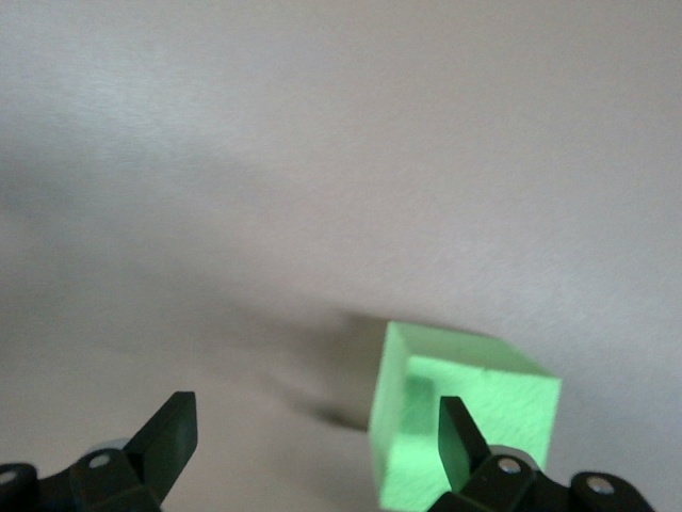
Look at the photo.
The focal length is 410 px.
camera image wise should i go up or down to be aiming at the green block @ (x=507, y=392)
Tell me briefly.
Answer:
Move the hand up.
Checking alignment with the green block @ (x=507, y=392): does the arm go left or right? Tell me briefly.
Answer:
Confirmed: right.
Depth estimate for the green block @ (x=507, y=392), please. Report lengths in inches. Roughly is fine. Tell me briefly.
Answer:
It's 6 inches away.
